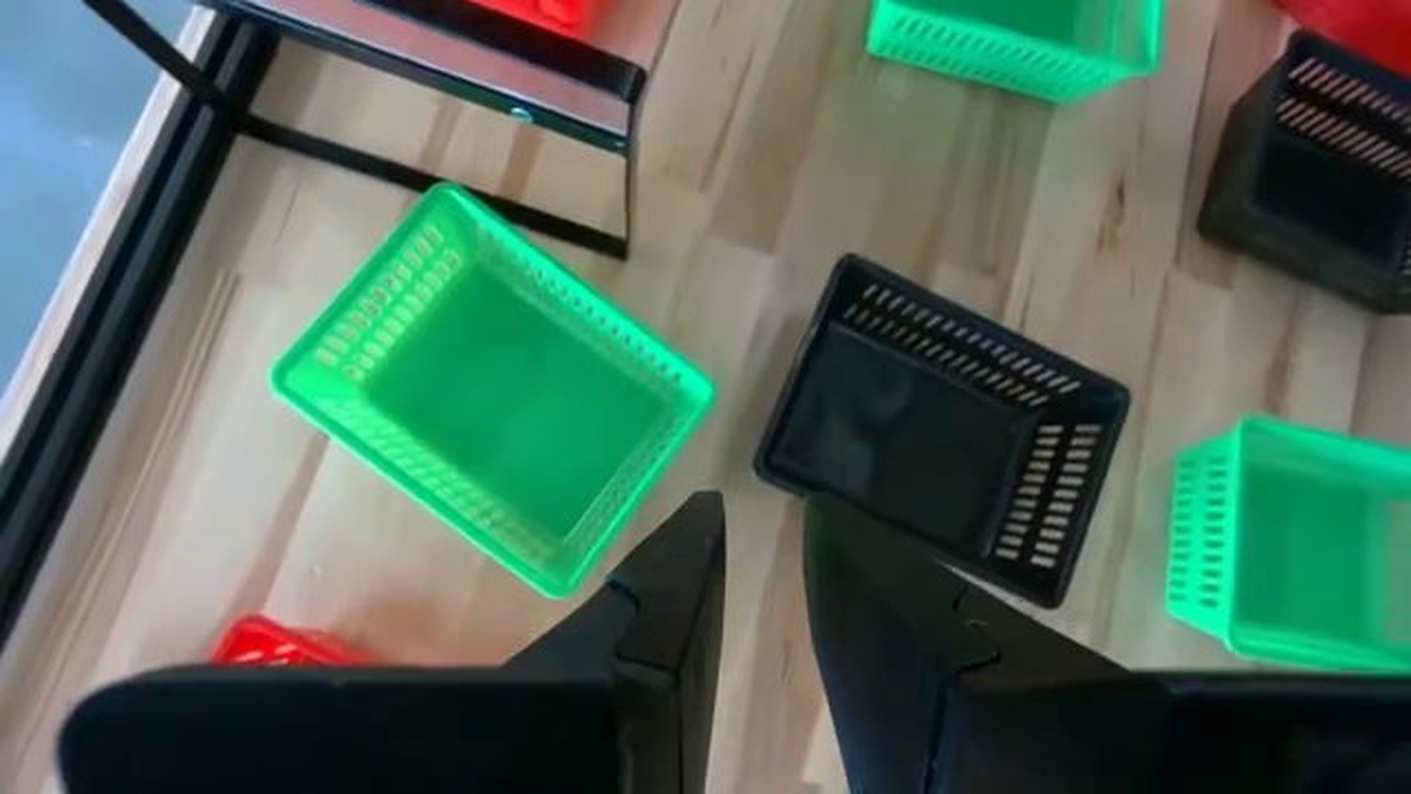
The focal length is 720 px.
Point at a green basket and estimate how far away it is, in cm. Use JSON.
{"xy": [516, 404], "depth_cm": 35.2}
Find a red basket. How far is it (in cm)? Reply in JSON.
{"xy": [261, 642], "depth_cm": 31.6}
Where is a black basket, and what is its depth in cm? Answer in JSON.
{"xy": [942, 422], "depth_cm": 38.2}
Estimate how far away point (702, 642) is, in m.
0.07
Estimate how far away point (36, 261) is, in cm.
106.4
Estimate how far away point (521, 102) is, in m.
0.22
